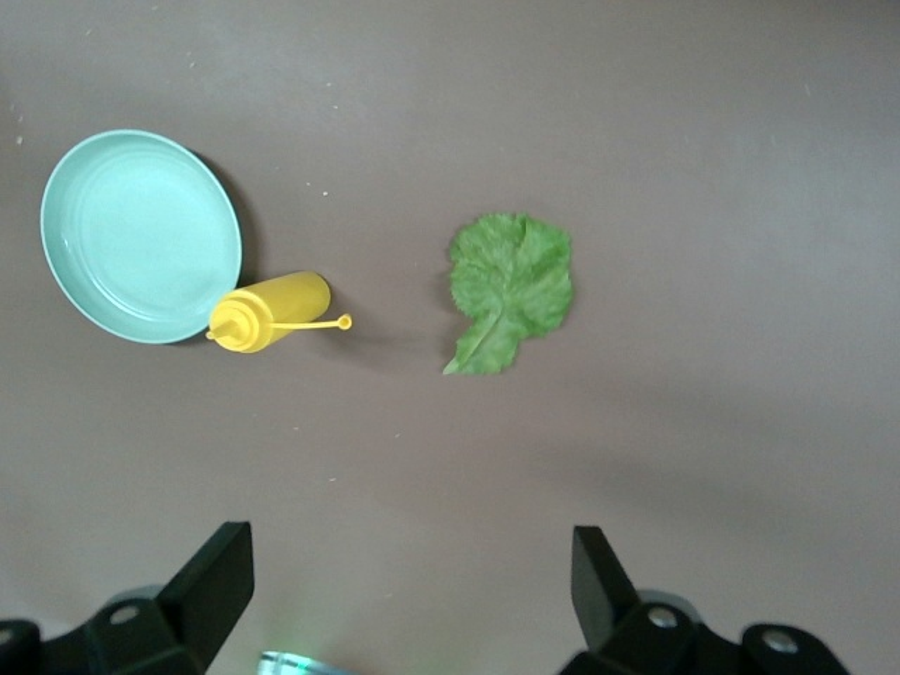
**Question:** What is the projected distance from the fingertips to the yellow squeeze bottle along the approach direction? Measure in cm.
**Answer:** 23.5

**Question:** Does the leaf lie on the left-hand or right-hand side of the gripper?
**Answer:** right

**Question:** In order to align with the yellow squeeze bottle, should the arm translate left or right?
**Answer:** left

**Question:** vertical distance from gripper axis to the leaf (end-effector frame)? Measure in cm. Positive means down.
**Answer:** -7.3

**Question:** How far does the hand have to reach forward to get level with the leaf? Measure in cm.
**Answer:** 34.9

